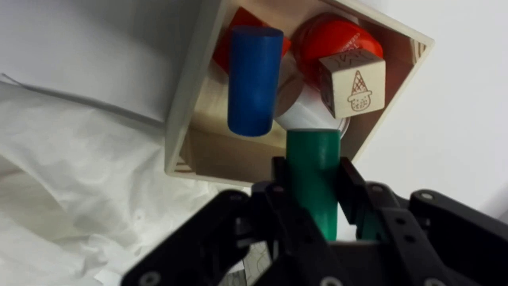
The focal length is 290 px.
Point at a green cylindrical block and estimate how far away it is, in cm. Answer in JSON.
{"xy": [316, 155], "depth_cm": 15.8}
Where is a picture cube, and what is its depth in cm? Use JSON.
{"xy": [359, 87], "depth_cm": 16.7}
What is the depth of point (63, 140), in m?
0.197
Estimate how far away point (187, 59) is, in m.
0.199
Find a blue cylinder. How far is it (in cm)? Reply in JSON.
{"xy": [254, 83], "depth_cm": 16.3}
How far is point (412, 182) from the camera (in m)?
0.371
